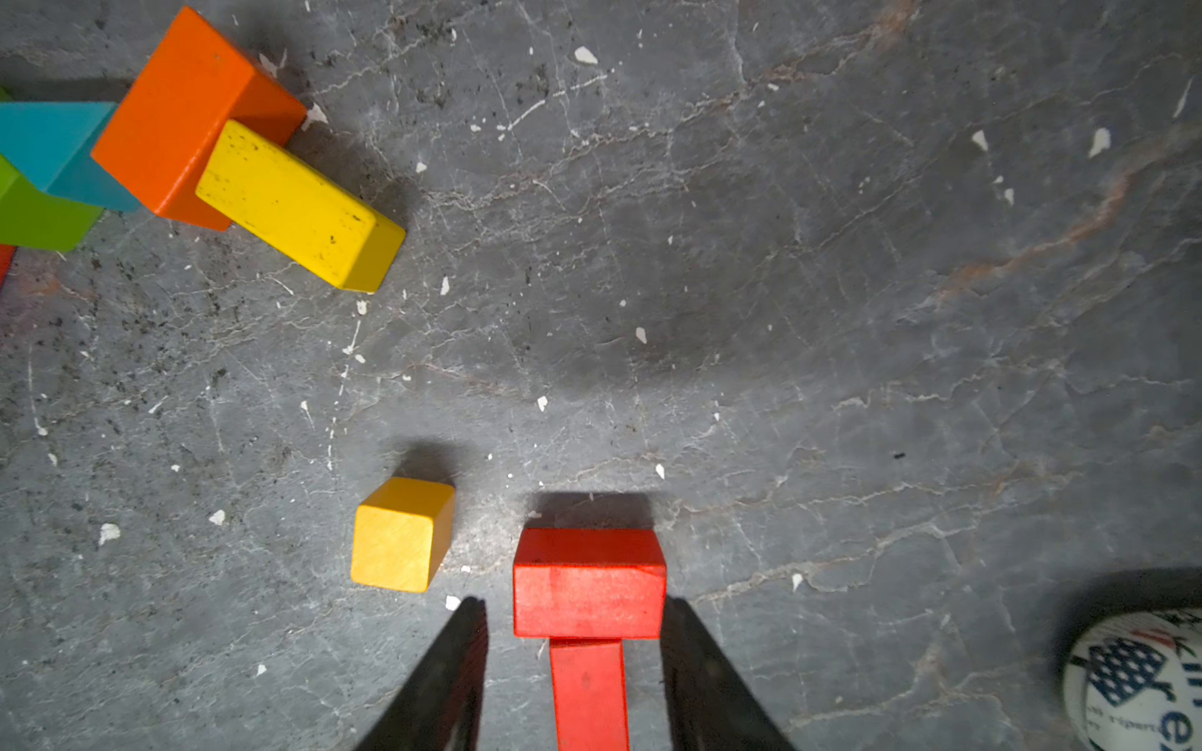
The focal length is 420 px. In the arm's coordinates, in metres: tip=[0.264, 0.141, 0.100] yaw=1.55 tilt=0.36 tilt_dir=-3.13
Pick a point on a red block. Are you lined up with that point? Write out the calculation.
Red block: pixel (590, 577)
Where the gripper would land: (589, 476)
Error right in the picture ≈ 0.002 m
Error up in the picture ≈ -0.028 m
Picture right, in the arm's axes = (cos(yaw), sin(yaw)) = (cos(1.55), sin(1.55)) = (0.021, 1.000)
Picture up, in the arm's axes = (-sin(yaw), cos(yaw)) = (-1.000, 0.021)
Move = error right × picture right + error up × picture up = 0.002 × (0.021, 1.000) + (-0.028) × (-1.000, 0.021) = (0.028, 0.001) m
New position = tip + move = (0.264, 0.141) + (0.028, 0.001) = (0.292, 0.142) m
Distance to move = √(0.028² + 0.001²) = 0.028 m
Lined up (within 0.02 m)? 0.028 ≥ 0.02, so no
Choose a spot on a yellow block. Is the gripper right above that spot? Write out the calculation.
Yellow block: pixel (260, 186)
Where the gripper would land: (589, 476)
Error right in the picture ≈ -0.113 m
Error up in the picture ≈ 0.106 m
Picture right, in the arm's axes = (cos(yaw), sin(yaw)) = (cos(1.55), sin(1.55)) = (0.021, 1.000)
Picture up, in the arm's axes = (-sin(yaw), cos(yaw)) = (-1.000, 0.021)
Move = error right × picture right + error up × picture up = -0.113 × (0.021, 1.000) + 0.106 × (-1.000, 0.021) = (-0.108, -0.111) m
New position = tip + move = (0.264, 0.141) + (-0.108, -0.111) = (0.156, 0.030) m
Distance to move = √((-0.108)² + (-0.111)²) = 0.155 m
Lined up (within 0.02 m)? 0.155 ≥ 0.02, so no
